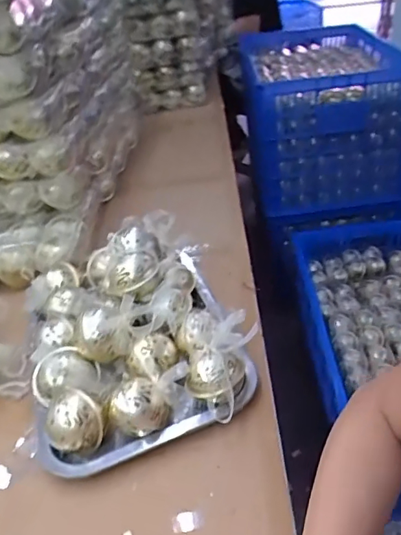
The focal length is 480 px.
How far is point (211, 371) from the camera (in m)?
0.443
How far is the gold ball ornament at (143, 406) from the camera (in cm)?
44.3
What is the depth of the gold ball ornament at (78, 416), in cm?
43.4
